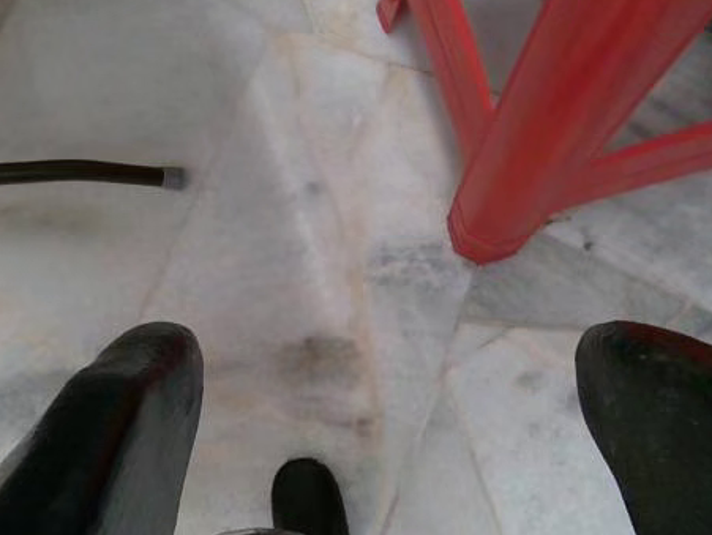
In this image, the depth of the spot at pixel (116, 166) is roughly 25.8 inches.
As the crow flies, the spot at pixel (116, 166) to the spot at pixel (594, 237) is 20.2 inches.
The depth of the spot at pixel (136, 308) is 26.8 inches.
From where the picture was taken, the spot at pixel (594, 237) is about 27.9 inches away.
